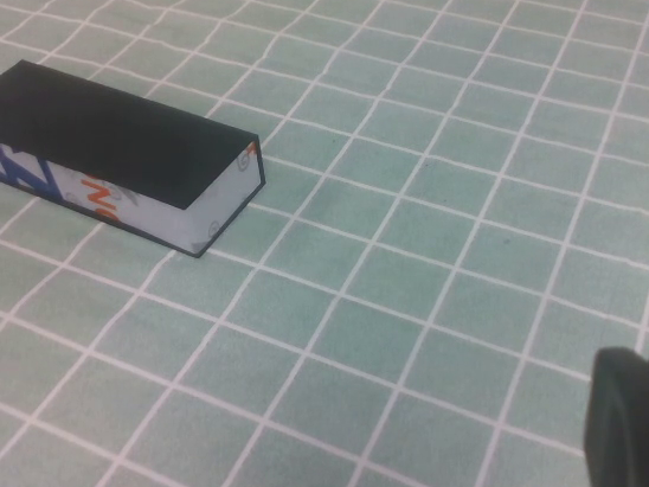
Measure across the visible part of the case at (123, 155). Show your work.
Real span ≈ 7.7 cm
Opposite edges: (102, 221), (142, 98)
Span in pixels = √((142 − 102)² + (221 − 98)²) = 129 px
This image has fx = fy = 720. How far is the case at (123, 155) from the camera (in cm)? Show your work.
Depth = focal length × real span / span in pixels = 720 × 7.7 / 129 = 43.0 cm
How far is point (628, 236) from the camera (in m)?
0.417
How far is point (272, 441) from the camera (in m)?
0.330
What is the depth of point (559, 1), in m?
0.594
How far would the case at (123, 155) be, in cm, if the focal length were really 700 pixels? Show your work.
Depth = focal length × real span / span in pixels = 700 × 7.7 / 129 = 41.8 cm
